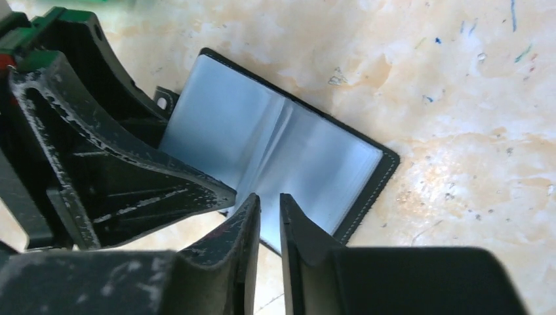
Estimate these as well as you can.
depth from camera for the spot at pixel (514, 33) Roughly 155 millimetres from the viewpoint.
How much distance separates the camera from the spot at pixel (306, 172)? Depth: 189 millimetres.
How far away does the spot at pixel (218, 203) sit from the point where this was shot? Around 178 millimetres.
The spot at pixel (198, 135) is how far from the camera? 180 millimetres or so.
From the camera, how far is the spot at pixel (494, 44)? Looks like 159 millimetres.
